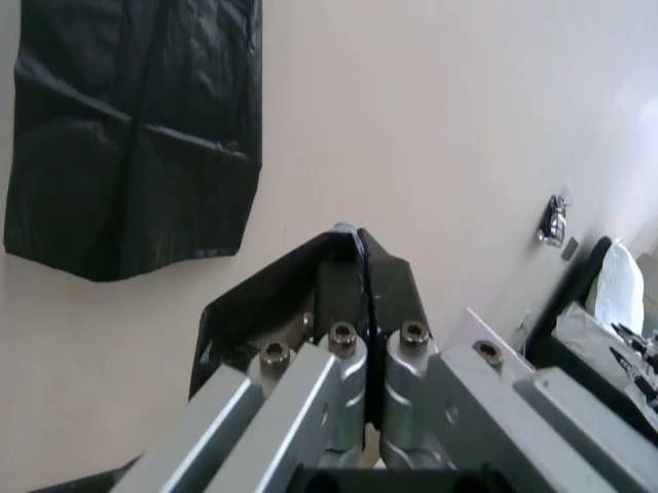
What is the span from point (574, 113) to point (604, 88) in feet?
0.525

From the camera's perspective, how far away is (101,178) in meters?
0.289

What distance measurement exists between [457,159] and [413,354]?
753 millimetres

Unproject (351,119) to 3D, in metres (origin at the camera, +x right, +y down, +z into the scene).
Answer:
(0.037, -0.159, 0.543)

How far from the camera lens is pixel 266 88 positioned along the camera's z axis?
441 mm

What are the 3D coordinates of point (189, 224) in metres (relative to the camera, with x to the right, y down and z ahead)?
(-0.163, -0.022, 0.389)

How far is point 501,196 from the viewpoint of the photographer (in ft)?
3.197

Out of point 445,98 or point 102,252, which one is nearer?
point 102,252

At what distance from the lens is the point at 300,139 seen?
501mm

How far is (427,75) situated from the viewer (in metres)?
0.604

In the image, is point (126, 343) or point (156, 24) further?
point (126, 343)

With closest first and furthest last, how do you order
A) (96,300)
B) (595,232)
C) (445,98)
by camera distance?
(96,300) < (445,98) < (595,232)

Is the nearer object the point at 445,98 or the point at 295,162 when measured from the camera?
the point at 295,162

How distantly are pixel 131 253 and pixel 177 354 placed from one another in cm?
24.6

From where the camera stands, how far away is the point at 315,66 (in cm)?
46.8

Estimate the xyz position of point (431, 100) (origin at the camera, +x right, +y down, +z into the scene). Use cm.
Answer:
(19.7, -21.4, 63.5)

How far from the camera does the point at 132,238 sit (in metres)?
0.315

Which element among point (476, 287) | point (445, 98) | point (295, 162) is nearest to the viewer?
point (295, 162)

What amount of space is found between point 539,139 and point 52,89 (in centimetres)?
111.1

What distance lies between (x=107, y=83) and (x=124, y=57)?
23mm

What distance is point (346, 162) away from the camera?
57.4cm

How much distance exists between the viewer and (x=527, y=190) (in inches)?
42.12

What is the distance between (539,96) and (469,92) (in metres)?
0.316
